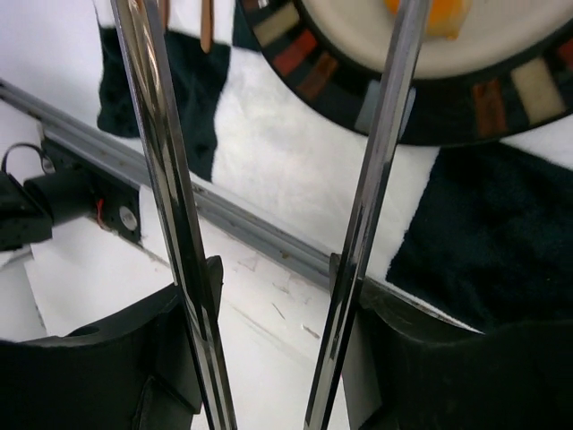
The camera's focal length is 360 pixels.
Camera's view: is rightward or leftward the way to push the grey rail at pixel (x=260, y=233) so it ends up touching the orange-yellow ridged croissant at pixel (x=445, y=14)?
Rightward.
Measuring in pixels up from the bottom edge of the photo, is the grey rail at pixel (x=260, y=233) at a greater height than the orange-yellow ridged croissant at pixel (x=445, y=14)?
No.
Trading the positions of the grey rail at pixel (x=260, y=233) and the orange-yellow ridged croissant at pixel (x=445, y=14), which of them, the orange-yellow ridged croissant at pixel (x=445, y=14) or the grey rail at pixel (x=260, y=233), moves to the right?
The grey rail.
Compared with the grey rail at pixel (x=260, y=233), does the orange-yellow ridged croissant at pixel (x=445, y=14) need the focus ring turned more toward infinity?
No.
